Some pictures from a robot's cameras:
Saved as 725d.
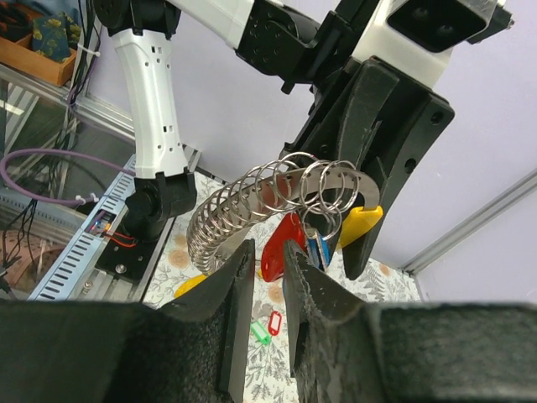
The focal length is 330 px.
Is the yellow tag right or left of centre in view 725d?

right

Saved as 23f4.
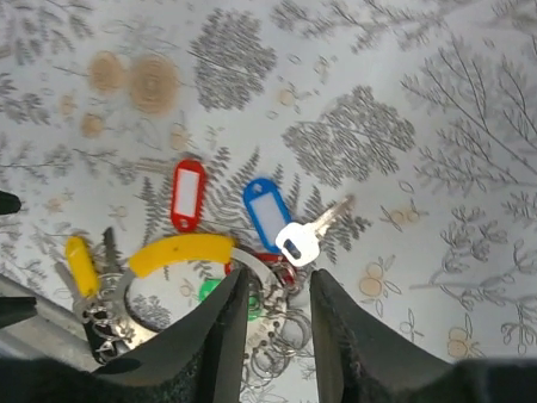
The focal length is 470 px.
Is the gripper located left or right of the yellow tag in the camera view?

right

